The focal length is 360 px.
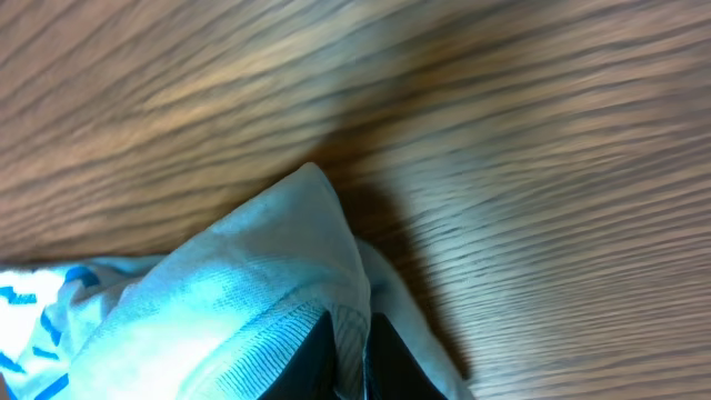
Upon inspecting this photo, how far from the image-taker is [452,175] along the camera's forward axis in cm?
12.6

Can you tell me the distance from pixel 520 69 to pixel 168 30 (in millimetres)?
113

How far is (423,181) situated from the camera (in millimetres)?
129

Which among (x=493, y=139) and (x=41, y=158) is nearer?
(x=493, y=139)

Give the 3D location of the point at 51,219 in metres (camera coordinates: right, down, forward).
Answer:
(-0.141, 0.010, 0.167)

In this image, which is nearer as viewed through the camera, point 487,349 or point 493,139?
point 493,139

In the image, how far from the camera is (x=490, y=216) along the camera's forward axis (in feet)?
0.429

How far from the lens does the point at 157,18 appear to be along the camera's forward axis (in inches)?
4.59

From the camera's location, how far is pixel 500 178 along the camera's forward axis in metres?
0.124

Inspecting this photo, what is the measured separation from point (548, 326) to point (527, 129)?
8.8 cm

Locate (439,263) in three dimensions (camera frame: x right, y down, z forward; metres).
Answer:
(0.035, 0.026, 0.144)

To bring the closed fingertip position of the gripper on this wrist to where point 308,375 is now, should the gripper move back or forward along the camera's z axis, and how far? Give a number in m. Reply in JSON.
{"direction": "back", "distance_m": 0.034}

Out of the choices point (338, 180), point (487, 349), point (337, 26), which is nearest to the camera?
point (337, 26)

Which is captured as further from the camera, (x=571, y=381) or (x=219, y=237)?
(x=571, y=381)

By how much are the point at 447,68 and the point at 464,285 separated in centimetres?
8.6

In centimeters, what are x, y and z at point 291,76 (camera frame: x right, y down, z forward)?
(-2.0, -4.0, 11.9)

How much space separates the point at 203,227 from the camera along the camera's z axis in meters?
0.154

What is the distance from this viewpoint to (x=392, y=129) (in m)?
0.122

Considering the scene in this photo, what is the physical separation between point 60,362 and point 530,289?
0.197 m

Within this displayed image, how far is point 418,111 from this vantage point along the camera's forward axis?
118 millimetres

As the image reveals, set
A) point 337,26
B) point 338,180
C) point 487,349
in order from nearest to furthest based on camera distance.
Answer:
point 337,26, point 338,180, point 487,349

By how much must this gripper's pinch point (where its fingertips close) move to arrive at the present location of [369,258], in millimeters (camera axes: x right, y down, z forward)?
(7, -11, 49)

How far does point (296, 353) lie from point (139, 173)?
0.116 m

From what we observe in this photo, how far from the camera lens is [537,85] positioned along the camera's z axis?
0.108 m

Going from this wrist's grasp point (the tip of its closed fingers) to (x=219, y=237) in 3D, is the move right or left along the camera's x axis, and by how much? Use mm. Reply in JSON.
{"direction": "left", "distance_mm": 44}

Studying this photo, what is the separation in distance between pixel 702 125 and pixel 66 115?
8.61 inches

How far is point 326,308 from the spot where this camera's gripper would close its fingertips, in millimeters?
10
